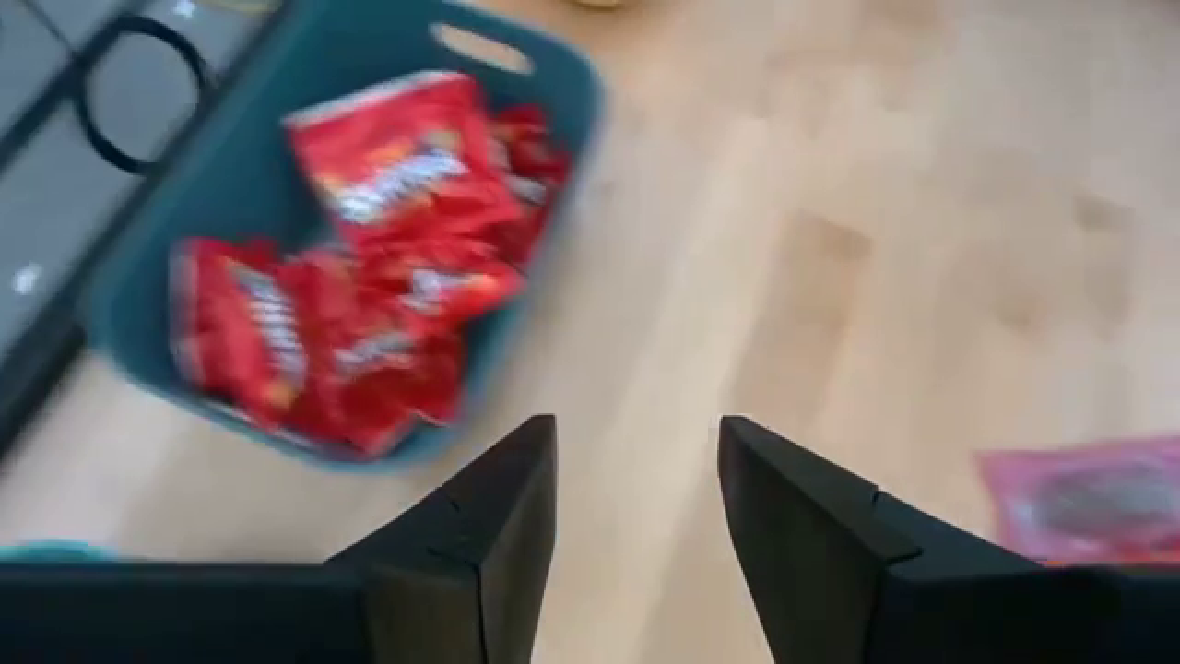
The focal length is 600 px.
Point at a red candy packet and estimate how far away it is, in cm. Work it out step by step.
Position in the image: (391, 144)
Edge pixels: (320, 194), (490, 138)
Size in pixels = √((490 - 320)² + (194 - 138)²) = 179 px
Actual size ≈ 8.1 cm
Distance = focal length · actual size / size in pixels = 600 · 8.1 / 179 = 27.2 cm
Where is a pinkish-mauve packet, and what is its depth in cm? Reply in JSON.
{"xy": [1088, 498], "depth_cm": 28.5}
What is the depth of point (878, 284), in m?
0.319
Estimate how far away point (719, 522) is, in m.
0.278
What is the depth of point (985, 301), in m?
0.318
